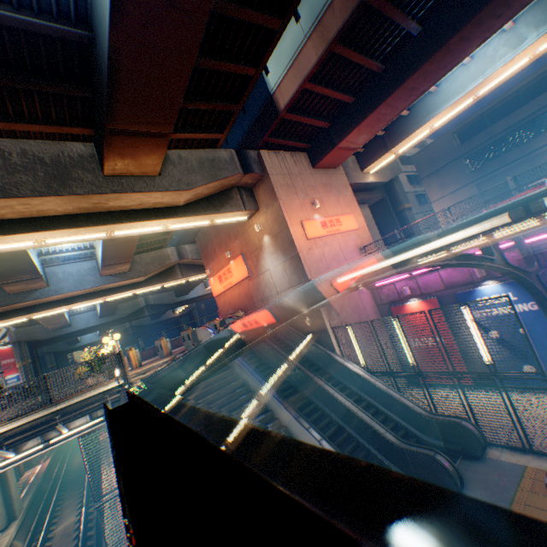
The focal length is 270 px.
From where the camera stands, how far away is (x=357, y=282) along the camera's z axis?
13.2ft

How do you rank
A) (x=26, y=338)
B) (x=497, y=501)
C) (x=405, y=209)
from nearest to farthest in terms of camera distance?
(x=497, y=501) < (x=405, y=209) < (x=26, y=338)

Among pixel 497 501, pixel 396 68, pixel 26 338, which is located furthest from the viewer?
pixel 26 338

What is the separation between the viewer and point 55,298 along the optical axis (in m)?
20.6

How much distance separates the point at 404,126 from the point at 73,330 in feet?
146

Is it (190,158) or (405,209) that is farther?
(405,209)

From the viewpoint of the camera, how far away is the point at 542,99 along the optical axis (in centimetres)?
2312

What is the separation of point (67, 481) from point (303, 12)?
36656mm

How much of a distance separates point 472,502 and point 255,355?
15338 mm

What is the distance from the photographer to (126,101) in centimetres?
794

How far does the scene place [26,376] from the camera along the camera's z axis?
3409 cm

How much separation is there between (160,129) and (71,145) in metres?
3.81

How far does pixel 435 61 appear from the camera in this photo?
1105 cm

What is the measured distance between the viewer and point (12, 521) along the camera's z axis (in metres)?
16.8

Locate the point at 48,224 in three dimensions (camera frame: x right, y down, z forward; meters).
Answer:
(-8.56, -1.87, 10.40)

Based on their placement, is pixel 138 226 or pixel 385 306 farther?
pixel 385 306

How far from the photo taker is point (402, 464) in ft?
28.9

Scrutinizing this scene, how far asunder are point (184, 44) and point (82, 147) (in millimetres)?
6211

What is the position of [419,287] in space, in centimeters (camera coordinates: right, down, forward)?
(741, 72, 1390)

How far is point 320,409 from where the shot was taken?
11.4 meters

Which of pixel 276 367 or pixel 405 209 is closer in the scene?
pixel 276 367

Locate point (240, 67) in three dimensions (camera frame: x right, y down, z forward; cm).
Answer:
(-119, -743, 988)

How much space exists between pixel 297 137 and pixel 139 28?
35.0ft
